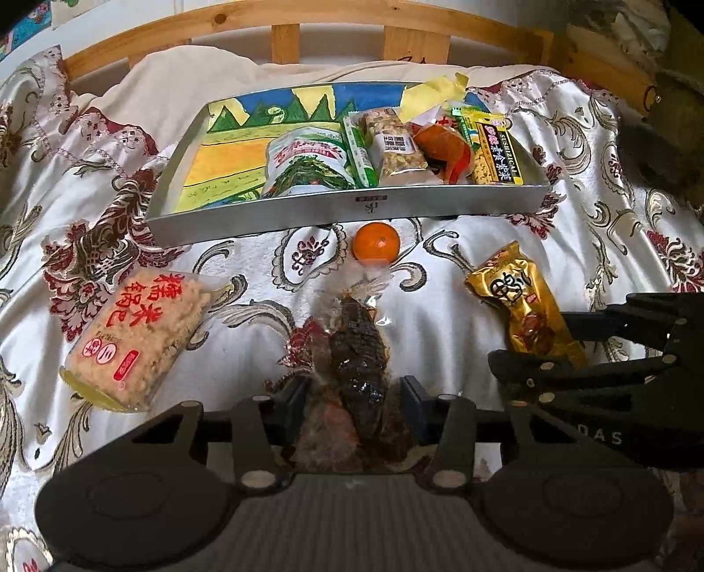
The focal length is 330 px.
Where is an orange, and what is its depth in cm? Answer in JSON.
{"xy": [376, 241], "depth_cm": 22.4}
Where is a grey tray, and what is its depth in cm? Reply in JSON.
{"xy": [352, 206], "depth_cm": 24.3}
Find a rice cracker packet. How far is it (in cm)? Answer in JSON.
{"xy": [141, 334], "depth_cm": 16.3}
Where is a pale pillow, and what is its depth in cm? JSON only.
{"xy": [198, 79], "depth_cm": 35.3}
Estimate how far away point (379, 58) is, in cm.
45.2
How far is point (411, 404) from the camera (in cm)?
12.5
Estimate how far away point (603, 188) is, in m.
0.273
